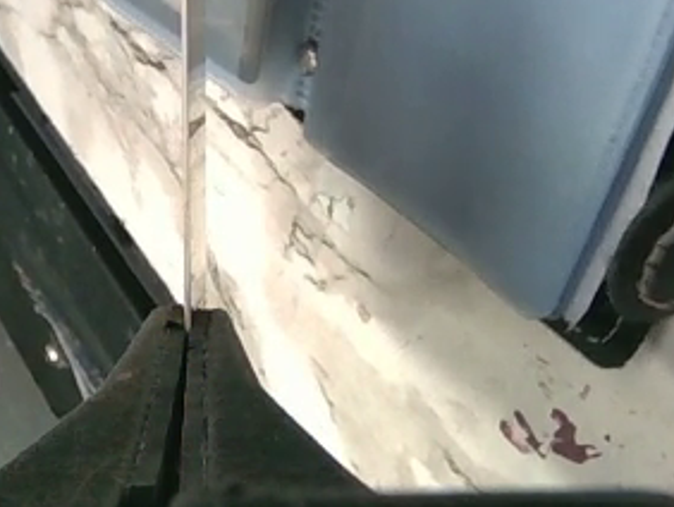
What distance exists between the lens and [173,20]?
7.59 inches

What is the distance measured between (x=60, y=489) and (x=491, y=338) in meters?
0.117

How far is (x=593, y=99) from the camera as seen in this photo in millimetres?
134

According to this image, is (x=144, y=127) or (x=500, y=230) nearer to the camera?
(x=500, y=230)

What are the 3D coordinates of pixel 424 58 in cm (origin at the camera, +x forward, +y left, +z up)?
(15.8, -1.4, 3.3)

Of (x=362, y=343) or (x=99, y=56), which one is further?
(x=99, y=56)

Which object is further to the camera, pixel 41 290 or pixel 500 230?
pixel 41 290

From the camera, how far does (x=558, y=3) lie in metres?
0.133

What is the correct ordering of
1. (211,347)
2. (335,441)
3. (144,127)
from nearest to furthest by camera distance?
(211,347) < (335,441) < (144,127)

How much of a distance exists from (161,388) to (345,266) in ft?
0.356

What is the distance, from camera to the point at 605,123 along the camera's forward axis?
134mm

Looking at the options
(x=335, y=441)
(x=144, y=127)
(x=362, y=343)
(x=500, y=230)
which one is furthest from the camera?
(x=144, y=127)

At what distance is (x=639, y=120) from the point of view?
128 mm

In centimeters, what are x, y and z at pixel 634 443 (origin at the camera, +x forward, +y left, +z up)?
(16.3, -4.9, -3.1)

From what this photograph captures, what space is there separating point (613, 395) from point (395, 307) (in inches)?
2.08

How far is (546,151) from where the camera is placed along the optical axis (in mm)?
145

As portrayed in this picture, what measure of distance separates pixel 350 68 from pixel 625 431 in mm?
79

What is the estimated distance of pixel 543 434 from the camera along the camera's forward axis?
7.05 inches

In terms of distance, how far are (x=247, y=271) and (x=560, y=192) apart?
0.117 m

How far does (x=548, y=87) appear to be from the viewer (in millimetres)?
140

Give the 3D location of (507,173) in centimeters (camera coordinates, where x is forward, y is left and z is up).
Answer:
(15.3, -2.7, 1.3)

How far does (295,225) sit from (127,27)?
0.082 m

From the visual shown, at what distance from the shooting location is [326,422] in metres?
0.241
